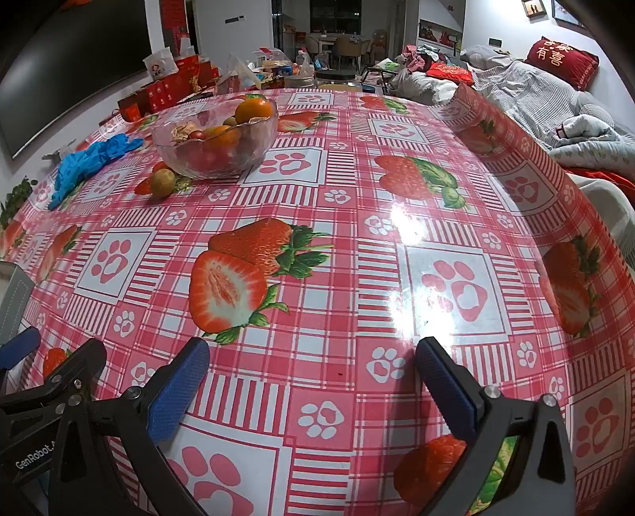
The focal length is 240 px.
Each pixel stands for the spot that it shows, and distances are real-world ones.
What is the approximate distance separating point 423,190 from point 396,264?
91 mm

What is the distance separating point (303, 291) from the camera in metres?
0.13

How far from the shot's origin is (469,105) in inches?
10.85

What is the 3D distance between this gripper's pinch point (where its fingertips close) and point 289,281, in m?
0.03

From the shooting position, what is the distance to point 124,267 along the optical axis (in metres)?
0.14

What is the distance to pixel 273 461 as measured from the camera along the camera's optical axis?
81mm

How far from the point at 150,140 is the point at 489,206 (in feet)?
1.56

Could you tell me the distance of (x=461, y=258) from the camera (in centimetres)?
14.4

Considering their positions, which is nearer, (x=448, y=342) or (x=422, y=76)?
(x=448, y=342)

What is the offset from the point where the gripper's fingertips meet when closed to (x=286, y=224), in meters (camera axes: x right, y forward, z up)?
(-0.018, 0.032, 0.068)

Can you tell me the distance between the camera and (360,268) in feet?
0.46

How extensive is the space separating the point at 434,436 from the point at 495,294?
9.8 cm

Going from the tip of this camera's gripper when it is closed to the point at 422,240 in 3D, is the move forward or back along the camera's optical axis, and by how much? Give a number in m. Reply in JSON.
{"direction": "forward", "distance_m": 0.024}

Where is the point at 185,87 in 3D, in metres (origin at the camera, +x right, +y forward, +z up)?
(-1.188, 1.584, 1.733)

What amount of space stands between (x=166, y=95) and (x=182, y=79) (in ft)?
1.13

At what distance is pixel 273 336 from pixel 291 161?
0.17 m

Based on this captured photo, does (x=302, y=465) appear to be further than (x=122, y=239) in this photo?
No

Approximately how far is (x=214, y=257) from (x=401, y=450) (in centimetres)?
15.0

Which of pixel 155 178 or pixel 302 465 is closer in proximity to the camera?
pixel 302 465

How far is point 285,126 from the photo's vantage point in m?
0.27

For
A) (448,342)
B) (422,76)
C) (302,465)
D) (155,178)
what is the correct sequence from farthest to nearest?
(422,76)
(155,178)
(448,342)
(302,465)

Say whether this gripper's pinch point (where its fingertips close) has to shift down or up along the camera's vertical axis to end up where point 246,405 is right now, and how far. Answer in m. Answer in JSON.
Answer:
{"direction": "down", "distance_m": 0.025}

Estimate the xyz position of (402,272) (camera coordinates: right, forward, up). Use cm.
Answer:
(5.4, 13.8, -0.1)

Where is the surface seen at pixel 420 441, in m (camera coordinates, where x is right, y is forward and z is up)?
(0.050, 0.083, -0.078)

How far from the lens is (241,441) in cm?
8.6

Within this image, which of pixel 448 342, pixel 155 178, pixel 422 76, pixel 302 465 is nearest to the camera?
pixel 302 465

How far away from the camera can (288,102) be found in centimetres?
33.7
